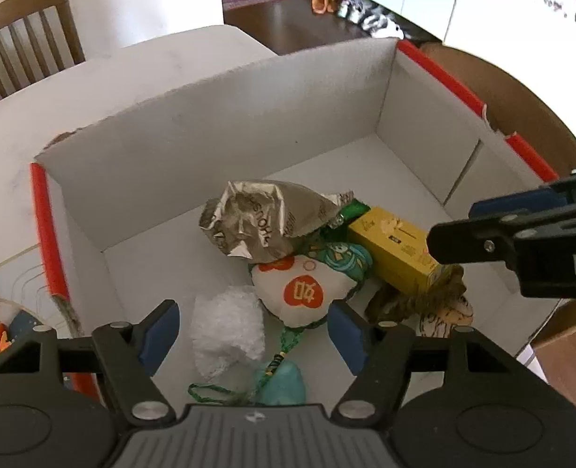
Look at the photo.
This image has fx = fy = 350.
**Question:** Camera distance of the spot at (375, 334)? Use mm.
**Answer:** about 99 millimetres

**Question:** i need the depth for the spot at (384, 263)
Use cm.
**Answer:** about 22.4 centimetres

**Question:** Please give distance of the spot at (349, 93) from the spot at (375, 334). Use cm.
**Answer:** about 22.3 centimetres

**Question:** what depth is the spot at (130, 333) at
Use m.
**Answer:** about 0.095 metres

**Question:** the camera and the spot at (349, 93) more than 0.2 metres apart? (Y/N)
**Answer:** Y

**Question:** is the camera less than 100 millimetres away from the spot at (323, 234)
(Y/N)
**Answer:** N

